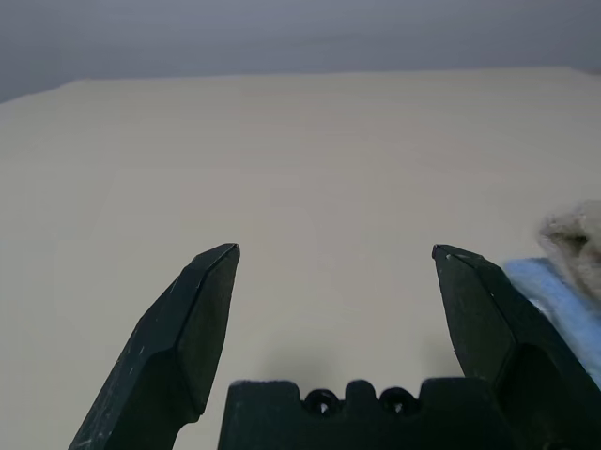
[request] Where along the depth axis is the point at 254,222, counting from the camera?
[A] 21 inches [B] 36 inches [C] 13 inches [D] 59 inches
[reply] C
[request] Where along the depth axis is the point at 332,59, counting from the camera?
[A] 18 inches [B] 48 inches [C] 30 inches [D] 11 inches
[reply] C
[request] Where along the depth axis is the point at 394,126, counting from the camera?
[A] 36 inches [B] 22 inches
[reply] B
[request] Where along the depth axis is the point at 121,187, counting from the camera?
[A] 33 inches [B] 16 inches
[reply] B
